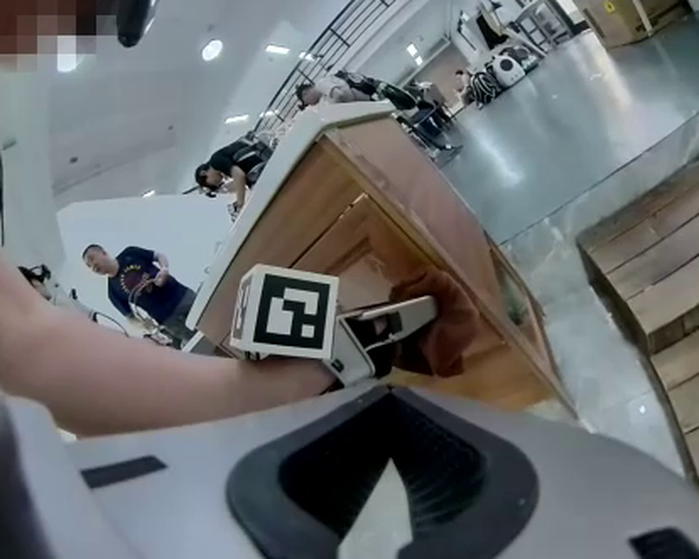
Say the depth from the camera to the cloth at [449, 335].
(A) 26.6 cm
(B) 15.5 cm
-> A
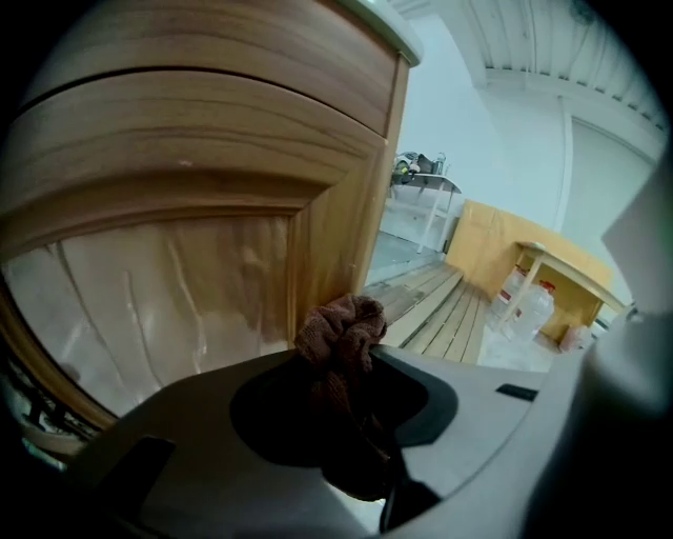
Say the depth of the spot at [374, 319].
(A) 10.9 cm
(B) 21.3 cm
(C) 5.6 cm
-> A
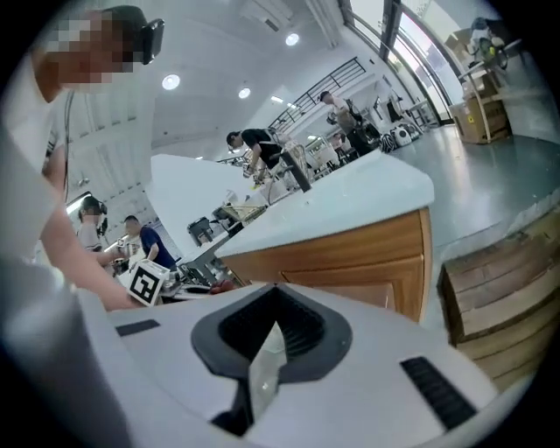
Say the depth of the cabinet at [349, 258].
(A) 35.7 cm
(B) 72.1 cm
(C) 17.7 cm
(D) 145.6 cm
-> C
